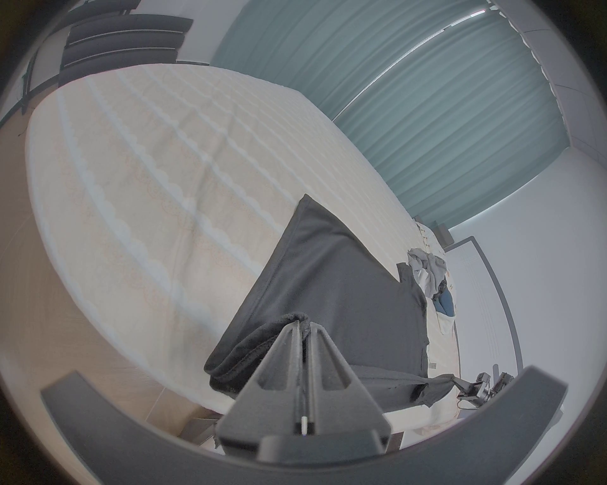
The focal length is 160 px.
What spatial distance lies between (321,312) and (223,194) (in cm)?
20.8

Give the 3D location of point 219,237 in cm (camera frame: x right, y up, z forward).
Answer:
(-9.5, 0.6, 17.7)

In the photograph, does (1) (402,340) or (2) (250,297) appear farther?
(1) (402,340)

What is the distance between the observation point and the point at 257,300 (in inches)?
6.80

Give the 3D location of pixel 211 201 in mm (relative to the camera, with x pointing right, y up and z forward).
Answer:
(-114, 52, 188)

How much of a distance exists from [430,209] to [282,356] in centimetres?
204.0

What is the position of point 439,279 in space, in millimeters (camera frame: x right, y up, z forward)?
(589, -159, 565)

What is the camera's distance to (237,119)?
0.985 ft

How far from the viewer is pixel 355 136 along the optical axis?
51.99 inches

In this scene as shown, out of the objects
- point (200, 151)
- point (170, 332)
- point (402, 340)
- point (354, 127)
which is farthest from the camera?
point (354, 127)

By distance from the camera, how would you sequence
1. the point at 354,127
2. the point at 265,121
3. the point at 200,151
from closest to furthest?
1. the point at 200,151
2. the point at 265,121
3. the point at 354,127

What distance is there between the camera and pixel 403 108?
1011 mm

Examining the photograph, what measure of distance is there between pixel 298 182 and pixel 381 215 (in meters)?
0.448

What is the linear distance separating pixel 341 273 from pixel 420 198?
5.708ft

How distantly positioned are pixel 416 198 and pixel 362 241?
1.570 meters

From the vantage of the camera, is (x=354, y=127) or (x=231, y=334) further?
(x=354, y=127)

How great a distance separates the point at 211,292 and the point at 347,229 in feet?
0.913

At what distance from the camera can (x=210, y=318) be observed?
135 millimetres

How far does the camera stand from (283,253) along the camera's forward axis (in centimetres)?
22.3

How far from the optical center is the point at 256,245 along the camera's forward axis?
0.671 ft

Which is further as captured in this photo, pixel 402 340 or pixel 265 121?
pixel 265 121

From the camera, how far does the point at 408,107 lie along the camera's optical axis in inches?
38.96

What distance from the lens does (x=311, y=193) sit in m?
0.346
